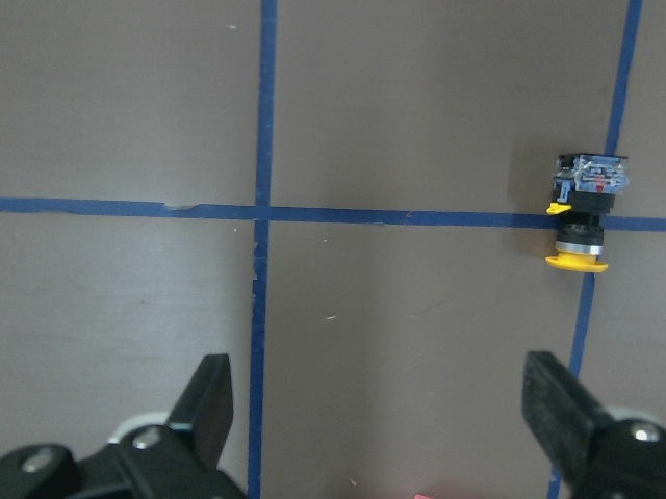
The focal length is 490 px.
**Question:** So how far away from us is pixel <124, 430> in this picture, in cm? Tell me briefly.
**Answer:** In camera coordinates, pixel <124, 430> has a depth of 35.1 centimeters.

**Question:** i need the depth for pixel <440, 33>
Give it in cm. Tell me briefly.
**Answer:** From the lens, pixel <440, 33> is about 31.6 centimeters away.

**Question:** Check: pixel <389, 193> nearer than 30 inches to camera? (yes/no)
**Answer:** yes

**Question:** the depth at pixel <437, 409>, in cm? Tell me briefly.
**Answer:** From the lens, pixel <437, 409> is about 37.0 centimeters away.

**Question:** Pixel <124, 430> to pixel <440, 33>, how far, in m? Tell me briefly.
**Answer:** The segment joining pixel <124, 430> and pixel <440, 33> has a length of 0.352 meters.

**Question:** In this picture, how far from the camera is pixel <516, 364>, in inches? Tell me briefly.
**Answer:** Pixel <516, 364> is at a depth of 14.5 inches.

